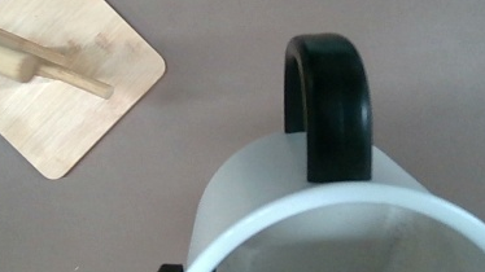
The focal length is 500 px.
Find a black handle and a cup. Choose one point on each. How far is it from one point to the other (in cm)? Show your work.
Black handle: pixel (326, 79), depth ≈ 12.0 cm
Cup: pixel (322, 241), depth ≈ 19.6 cm
Difference in the image plane ≈ 5.9 cm
Depth difference = 19.6 − 12.0 = 7.6 cm
Distance = √(difference in the image plane² + depth difference²) = √(5.9² + 7.6²) = 9.6 cm
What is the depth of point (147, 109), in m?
0.495
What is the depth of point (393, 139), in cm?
50.4
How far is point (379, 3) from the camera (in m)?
0.501
